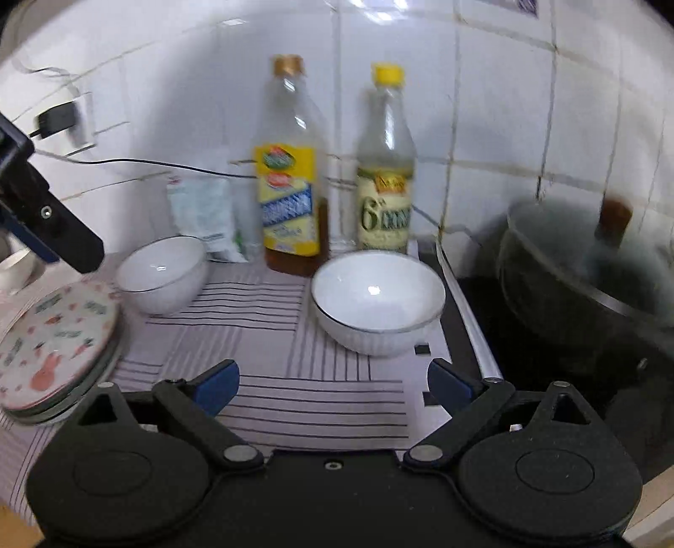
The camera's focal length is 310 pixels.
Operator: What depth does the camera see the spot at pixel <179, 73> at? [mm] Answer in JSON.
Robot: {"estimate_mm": 291}
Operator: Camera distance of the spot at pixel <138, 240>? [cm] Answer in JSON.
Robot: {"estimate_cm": 43.7}
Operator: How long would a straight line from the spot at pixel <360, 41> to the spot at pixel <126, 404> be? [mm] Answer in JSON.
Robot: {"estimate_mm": 386}
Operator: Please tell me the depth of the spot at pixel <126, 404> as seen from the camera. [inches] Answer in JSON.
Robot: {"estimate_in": 2.7}
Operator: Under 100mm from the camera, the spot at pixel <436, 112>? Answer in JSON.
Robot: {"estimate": false}
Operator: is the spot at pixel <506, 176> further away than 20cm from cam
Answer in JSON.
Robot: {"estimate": true}
